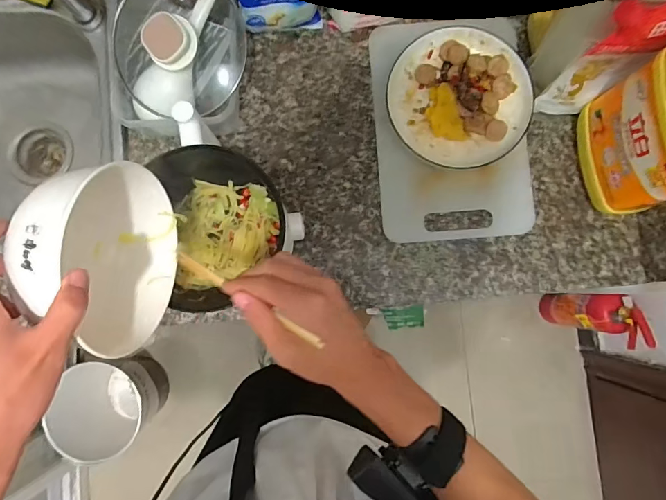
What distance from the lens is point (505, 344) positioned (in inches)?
60.82

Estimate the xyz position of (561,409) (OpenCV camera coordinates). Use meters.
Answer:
(0.799, 0.559, 1.485)

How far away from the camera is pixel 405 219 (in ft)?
1.871

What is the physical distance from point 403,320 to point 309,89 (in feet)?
2.434

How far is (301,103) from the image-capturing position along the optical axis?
580mm

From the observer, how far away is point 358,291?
22.04 inches

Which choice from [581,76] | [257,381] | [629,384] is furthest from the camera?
[629,384]

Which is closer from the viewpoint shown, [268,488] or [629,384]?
[268,488]

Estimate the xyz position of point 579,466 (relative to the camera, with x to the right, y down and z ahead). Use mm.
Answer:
(850, 745, 1459)

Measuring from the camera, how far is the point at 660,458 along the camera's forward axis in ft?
3.778

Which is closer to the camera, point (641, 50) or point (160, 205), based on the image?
point (160, 205)

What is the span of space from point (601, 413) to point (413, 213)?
1.263 metres

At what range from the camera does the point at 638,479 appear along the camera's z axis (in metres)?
1.259

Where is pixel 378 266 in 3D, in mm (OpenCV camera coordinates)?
(60, 23, 563)

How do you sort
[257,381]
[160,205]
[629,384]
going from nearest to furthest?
[160,205] < [257,381] < [629,384]

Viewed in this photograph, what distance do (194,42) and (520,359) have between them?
1.479 metres

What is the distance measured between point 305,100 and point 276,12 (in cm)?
11.1

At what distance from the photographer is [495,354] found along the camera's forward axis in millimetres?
1545

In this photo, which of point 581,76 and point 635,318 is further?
point 635,318

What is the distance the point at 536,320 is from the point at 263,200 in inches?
50.71

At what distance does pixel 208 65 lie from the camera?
54.4cm

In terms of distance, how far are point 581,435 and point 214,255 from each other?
1522mm

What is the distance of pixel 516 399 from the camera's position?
155.9 centimetres
